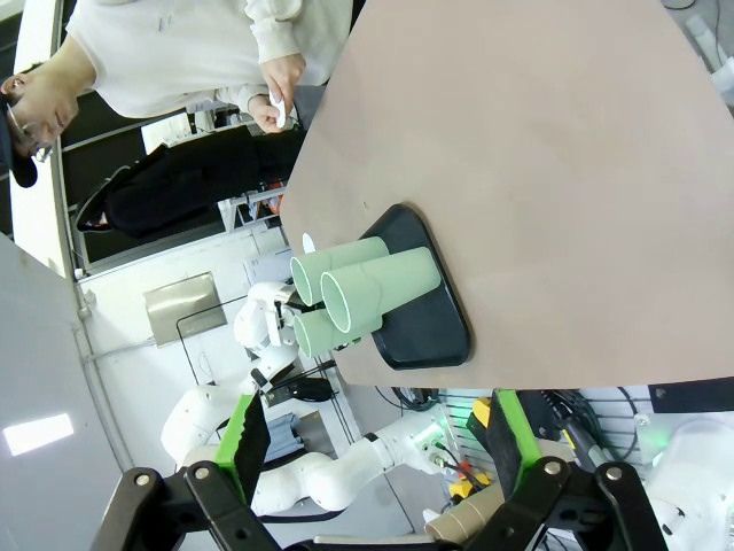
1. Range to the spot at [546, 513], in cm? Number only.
8.1
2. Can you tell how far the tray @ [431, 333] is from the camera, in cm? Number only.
67.6
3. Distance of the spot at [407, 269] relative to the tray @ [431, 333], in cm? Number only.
15.3
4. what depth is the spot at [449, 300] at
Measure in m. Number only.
0.586
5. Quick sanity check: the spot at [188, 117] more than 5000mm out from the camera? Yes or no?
No.
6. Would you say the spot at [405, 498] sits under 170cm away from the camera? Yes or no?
No.
